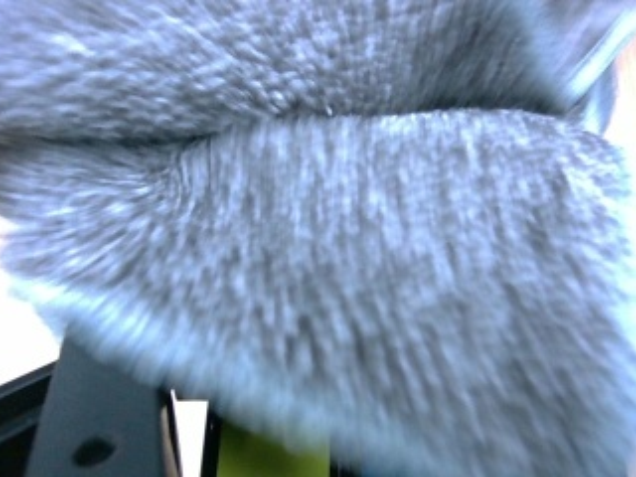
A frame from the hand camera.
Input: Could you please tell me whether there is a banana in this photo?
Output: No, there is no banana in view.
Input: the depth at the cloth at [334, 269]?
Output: 65 mm
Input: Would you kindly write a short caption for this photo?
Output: A close-up of fuzzy grey fabric with a crease across it, filling most of the view.
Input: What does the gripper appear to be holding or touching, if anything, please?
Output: Possibly the soft, fuzzy material
